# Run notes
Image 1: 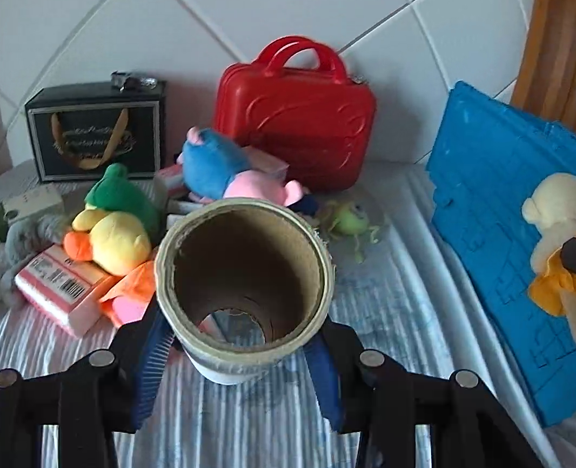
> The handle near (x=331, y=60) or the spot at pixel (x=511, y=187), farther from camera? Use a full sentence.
In terms of distance to the camera, between the handle near (x=331, y=60) and the spot at pixel (x=511, y=187) the larger belongs to the handle near (x=331, y=60).
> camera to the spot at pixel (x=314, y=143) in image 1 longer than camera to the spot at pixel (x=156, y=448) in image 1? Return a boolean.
true
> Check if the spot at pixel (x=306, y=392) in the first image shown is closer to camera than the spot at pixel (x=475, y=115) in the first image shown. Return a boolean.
true
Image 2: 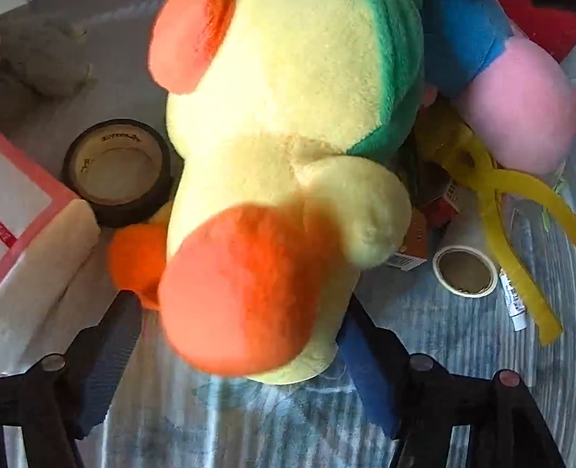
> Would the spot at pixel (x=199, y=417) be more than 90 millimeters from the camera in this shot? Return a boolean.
true
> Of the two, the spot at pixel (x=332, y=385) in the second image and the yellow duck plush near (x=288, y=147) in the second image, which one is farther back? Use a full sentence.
Between the yellow duck plush near (x=288, y=147) in the second image and the spot at pixel (x=332, y=385) in the second image, the one that lies farther from the camera is the spot at pixel (x=332, y=385) in the second image.
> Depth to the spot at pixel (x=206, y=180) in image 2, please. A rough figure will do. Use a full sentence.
The spot at pixel (x=206, y=180) in image 2 has a depth from the camera of 91 millimeters.
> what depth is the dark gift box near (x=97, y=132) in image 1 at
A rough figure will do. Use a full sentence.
Looking through the camera, the dark gift box near (x=97, y=132) in image 1 is about 512 millimeters away.
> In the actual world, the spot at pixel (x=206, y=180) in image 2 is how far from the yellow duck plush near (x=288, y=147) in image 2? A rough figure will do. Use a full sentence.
A straight line from the spot at pixel (x=206, y=180) in image 2 to the yellow duck plush near (x=288, y=147) in image 2 would be 25 millimeters long.
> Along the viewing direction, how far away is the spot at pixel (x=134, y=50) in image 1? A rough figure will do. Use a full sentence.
The image puts the spot at pixel (x=134, y=50) in image 1 at a depth of 532 millimeters.
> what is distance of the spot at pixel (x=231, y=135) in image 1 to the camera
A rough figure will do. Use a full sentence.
The image puts the spot at pixel (x=231, y=135) in image 1 at a depth of 543 millimeters.
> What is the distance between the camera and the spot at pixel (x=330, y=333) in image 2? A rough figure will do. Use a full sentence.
From where the picture was taken, the spot at pixel (x=330, y=333) in image 2 is about 101 millimeters away.
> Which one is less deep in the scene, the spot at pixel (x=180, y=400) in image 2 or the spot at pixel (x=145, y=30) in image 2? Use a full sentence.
For the spot at pixel (x=180, y=400) in image 2 versus the spot at pixel (x=145, y=30) in image 2, closer to the camera is the spot at pixel (x=180, y=400) in image 2.
